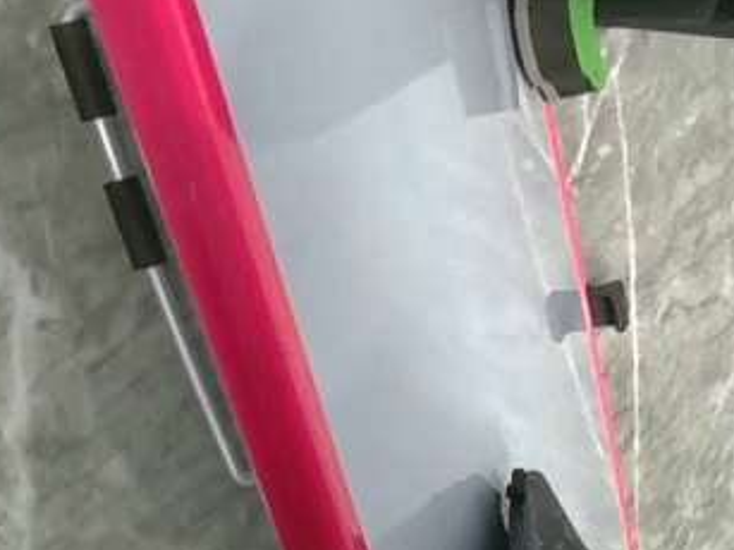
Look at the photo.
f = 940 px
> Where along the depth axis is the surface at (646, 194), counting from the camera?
16 inches
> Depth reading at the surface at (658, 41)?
16 inches
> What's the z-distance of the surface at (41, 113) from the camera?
11 inches
